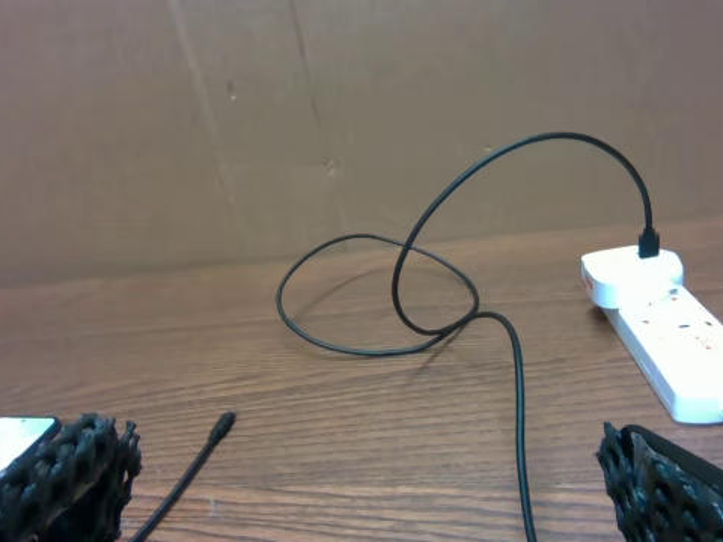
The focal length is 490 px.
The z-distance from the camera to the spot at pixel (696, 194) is 543mm.
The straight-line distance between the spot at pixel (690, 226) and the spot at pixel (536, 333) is 272mm.
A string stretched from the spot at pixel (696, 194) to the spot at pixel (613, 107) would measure 144mm.
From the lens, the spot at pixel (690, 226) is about 535mm away.
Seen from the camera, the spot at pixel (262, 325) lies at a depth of 523mm.
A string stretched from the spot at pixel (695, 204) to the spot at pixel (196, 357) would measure 575mm.
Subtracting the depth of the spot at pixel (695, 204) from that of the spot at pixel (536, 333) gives -133mm.
